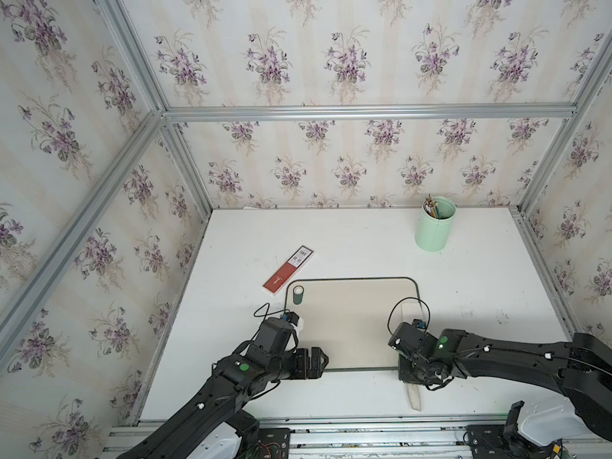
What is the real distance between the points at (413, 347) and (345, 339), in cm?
30.5
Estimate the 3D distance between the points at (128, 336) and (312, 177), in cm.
71.0
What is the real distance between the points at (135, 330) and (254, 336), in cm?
42.9
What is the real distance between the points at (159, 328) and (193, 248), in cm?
30.6
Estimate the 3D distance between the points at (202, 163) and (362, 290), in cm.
68.9
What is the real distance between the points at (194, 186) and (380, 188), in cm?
64.7
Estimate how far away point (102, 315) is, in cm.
76.0
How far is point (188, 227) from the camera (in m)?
1.14
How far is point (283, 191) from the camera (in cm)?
121.5
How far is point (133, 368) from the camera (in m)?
0.85
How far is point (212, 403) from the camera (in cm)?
52.2
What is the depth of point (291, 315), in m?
0.78
